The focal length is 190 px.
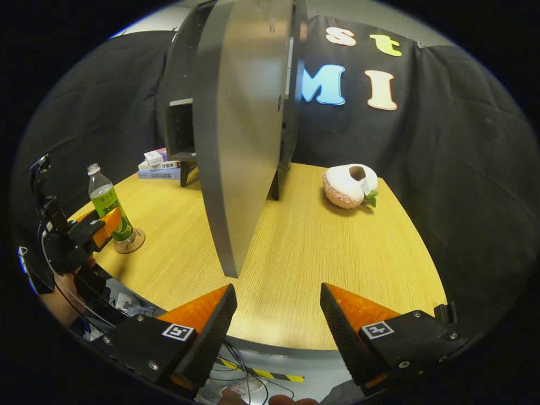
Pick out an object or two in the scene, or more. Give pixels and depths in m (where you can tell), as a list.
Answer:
- pink plush toy [349, 185]: 0.465 m
- door [243, 140]: 0.142 m
- bottle [110, 205]

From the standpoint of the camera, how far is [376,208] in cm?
50.6

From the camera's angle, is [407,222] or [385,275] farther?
[407,222]

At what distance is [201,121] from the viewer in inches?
3.43

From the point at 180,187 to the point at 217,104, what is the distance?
54.8 centimetres

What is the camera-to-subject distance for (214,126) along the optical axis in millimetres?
89

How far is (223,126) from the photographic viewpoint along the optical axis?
97mm

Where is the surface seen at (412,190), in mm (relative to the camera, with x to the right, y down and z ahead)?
(715, -75, 699)

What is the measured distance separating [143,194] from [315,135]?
79.5 cm

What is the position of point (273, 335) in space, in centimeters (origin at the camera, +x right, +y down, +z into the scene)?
(0.2, 22.6, 20.0)

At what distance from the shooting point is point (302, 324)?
0.22 m

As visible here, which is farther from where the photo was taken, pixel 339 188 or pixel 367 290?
pixel 339 188

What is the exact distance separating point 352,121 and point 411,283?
2.654 ft

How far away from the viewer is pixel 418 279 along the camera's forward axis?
0.26 m

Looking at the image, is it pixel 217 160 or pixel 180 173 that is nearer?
pixel 217 160

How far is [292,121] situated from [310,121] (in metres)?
0.43

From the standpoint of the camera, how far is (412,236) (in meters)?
0.38

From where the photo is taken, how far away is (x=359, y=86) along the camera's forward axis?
2.101 ft
